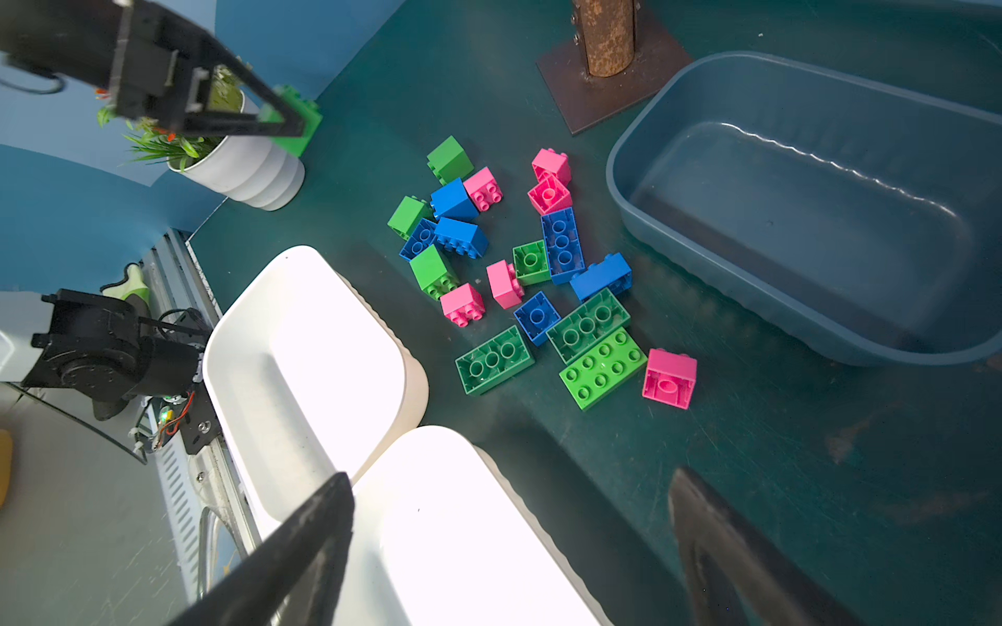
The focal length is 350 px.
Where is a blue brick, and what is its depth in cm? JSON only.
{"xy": [610, 275], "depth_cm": 28.9}
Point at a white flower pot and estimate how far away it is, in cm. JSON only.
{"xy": [248, 168], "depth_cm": 46.0}
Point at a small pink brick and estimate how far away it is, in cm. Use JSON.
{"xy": [669, 381], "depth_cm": 25.2}
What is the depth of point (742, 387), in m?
0.258
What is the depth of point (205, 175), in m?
0.438
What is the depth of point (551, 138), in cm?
40.4
